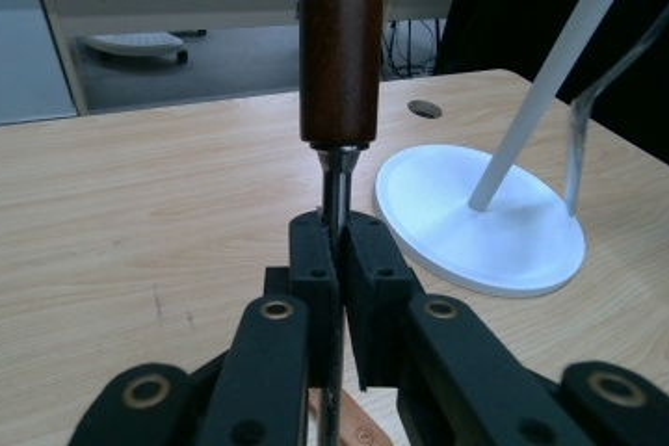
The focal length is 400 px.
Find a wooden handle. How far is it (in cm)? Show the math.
Pixel: (339, 23)
Edge pixels: (301, 73), (378, 73)
Size in pixels = 378 − 301 = 77 px
Real size ≈ 1.7 cm
Depth = focal length × real size / size in pixels = 400 × 1.7 / 77 = 8.8 cm
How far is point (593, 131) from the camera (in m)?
0.570
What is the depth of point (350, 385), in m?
0.275
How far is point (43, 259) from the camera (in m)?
0.323
